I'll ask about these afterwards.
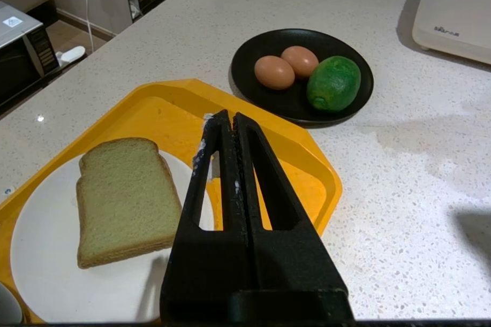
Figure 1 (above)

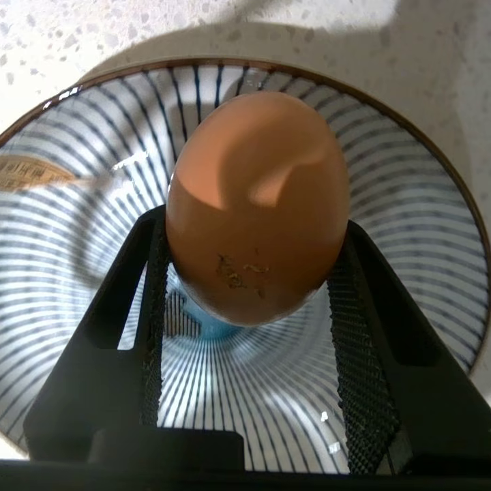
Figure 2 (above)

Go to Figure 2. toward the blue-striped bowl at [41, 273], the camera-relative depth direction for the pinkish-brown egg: farther
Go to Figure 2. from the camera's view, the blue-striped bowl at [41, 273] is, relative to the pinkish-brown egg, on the left.
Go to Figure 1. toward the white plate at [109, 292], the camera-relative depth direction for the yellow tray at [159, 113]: closer
